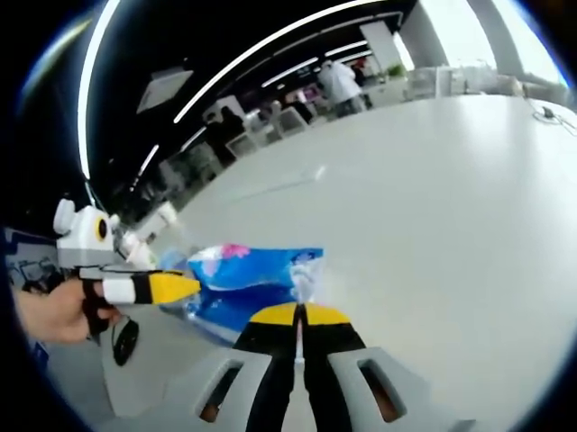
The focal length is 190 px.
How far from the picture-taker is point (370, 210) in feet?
0.680

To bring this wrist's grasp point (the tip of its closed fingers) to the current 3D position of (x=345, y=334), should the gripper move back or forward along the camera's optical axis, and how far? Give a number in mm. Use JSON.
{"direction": "back", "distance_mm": 57}

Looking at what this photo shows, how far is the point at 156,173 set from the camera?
3.729m

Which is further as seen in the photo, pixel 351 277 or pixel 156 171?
pixel 156 171

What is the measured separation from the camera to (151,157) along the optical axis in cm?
354.2

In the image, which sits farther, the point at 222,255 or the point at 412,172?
the point at 412,172

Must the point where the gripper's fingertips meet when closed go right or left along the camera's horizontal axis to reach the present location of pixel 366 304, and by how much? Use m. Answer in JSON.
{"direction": "right", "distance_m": 0.040}

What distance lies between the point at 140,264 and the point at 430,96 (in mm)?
3278

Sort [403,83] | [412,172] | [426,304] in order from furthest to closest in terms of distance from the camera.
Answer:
[403,83] > [412,172] > [426,304]

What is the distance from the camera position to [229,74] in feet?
10.920

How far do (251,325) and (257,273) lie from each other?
91 millimetres

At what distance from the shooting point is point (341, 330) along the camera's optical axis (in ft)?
0.245

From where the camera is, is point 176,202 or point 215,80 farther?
point 176,202

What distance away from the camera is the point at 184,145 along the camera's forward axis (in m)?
3.878

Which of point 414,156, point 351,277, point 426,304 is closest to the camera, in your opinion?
point 426,304

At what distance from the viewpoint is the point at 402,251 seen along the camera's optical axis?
0.474ft

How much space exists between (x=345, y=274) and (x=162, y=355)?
249mm

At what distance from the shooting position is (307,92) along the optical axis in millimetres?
2676

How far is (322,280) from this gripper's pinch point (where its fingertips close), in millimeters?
36

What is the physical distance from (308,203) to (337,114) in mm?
2621

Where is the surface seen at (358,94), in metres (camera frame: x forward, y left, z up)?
(2.115, -0.839, 1.728)

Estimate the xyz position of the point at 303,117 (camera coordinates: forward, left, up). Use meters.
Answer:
(2.144, -0.075, 1.277)

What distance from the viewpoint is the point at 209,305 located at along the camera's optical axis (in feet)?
0.535

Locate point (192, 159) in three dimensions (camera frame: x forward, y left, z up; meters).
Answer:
(4.049, 2.593, 1.481)

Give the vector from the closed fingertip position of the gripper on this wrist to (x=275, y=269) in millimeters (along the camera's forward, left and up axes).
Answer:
(33, 30, 12)

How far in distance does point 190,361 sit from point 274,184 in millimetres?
376

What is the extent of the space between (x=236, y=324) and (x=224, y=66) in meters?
4.504
